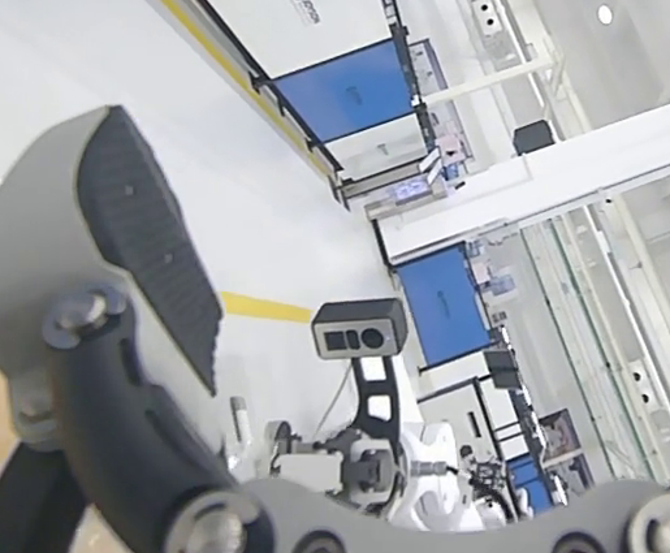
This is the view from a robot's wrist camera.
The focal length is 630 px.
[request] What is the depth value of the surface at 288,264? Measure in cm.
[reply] 376.3 cm
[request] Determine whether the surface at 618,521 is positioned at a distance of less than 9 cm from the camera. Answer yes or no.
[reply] yes
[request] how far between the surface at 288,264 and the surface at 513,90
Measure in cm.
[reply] 425.6 cm
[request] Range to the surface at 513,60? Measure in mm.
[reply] 6733 mm
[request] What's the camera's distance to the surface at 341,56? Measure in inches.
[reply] 156.3 in
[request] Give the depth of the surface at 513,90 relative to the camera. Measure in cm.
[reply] 673.9 cm
